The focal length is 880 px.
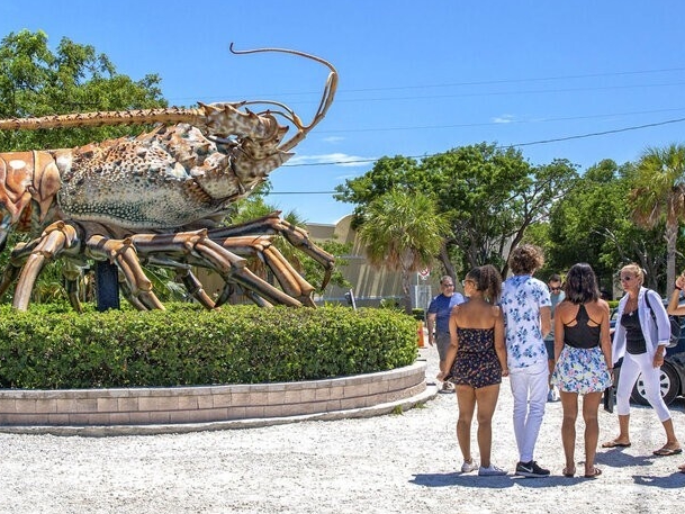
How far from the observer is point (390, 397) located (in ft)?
32.8

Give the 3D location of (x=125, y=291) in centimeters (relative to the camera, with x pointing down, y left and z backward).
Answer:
(44, 274, -1124)

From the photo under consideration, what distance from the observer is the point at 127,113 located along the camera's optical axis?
11759 mm

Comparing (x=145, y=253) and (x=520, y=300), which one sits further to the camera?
(x=145, y=253)

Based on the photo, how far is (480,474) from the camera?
21.9 ft

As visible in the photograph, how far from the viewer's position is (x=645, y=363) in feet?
24.5

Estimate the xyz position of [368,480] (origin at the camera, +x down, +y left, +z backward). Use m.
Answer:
(1.67, -0.19, -6.59)

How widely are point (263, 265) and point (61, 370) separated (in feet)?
11.9

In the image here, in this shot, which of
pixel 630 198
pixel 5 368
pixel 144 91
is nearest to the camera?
pixel 5 368

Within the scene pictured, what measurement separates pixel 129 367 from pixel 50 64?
1655 cm

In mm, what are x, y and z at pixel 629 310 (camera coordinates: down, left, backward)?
(468, -2487, -7578)

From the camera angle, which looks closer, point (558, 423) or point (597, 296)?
point (597, 296)

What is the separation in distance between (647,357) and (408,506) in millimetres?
2823

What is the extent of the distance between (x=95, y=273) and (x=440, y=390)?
4.97 metres

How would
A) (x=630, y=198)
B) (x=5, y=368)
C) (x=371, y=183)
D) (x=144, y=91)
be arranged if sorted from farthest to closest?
(x=371, y=183) > (x=630, y=198) > (x=144, y=91) > (x=5, y=368)

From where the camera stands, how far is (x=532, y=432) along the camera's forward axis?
6678 mm

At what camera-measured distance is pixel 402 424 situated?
29.9 feet

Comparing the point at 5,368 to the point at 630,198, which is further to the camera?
the point at 630,198

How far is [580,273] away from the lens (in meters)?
6.75

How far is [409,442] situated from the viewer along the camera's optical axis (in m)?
8.13

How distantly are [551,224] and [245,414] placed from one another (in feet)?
141

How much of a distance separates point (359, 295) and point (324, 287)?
29483 millimetres

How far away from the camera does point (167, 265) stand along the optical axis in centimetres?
1153
